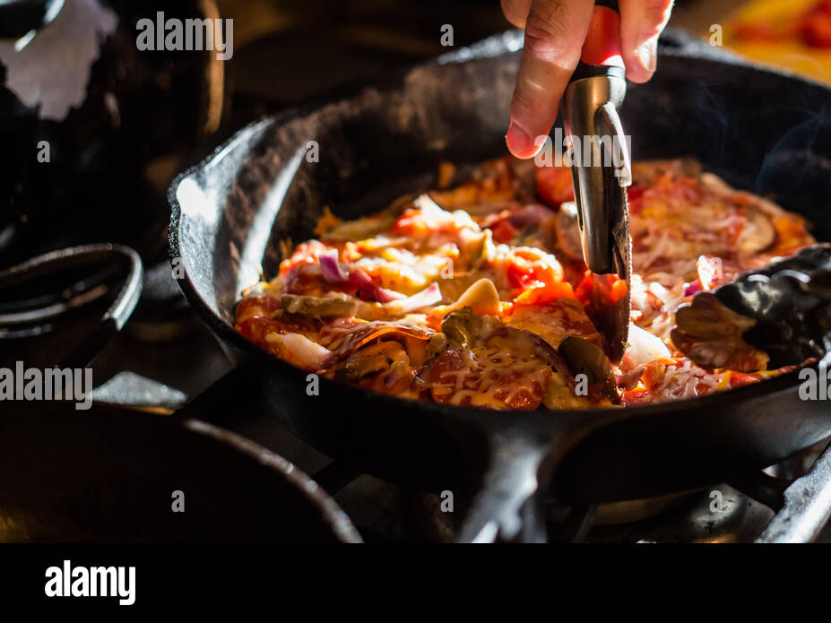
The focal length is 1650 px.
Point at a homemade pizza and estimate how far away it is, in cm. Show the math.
Position in the image: (515, 289)
Opposite edges: (236, 317), (809, 238)
Span in the image = √((809 - 236)² + (317 - 238)²) = 578 px
True span ≈ 24.4 cm
Distance = focal length × true span / span in the image = 1650 × 24.4 / 578 = 69.7 cm
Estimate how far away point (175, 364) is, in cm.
71.2
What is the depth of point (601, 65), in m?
0.628
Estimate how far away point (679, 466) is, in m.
0.571
